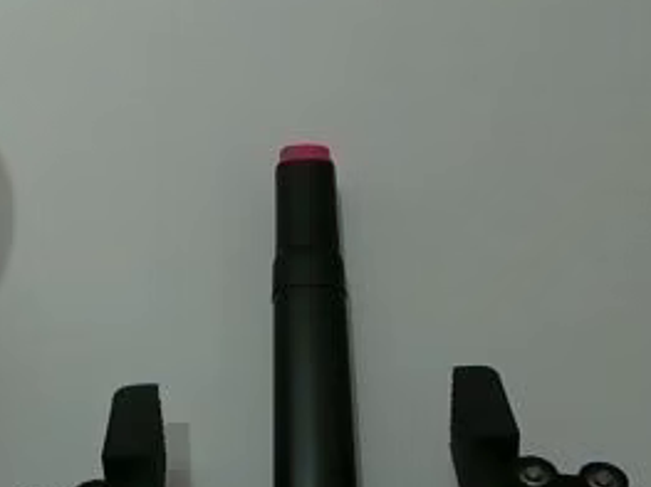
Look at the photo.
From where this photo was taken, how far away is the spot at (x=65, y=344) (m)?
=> 0.219 meters
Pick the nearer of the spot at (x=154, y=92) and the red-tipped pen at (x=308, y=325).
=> the red-tipped pen at (x=308, y=325)
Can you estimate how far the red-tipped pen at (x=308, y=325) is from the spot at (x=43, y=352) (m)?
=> 0.061 meters
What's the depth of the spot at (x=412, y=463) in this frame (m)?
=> 0.213 meters
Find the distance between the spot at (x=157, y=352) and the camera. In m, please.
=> 0.219 meters
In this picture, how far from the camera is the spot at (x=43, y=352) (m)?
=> 0.218 meters
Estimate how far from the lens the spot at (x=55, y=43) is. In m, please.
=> 0.259 meters
